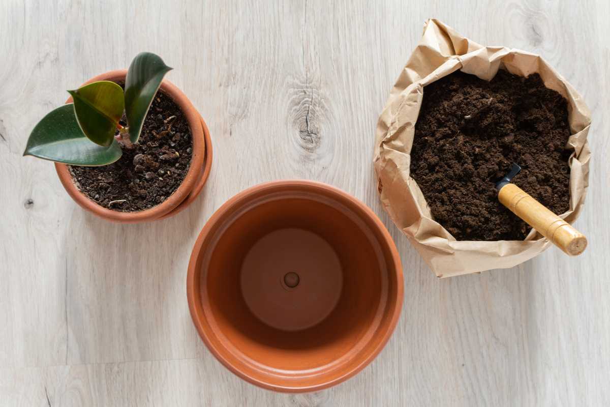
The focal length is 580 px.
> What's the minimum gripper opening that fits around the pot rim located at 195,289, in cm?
About 18.9 centimetres
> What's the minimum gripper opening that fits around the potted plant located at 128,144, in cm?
About 15.8 centimetres
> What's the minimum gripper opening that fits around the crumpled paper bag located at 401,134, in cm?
About 20.4 centimetres
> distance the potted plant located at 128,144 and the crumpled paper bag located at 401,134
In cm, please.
About 25.3 centimetres
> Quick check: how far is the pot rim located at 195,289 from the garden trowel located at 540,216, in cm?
About 30.2 centimetres
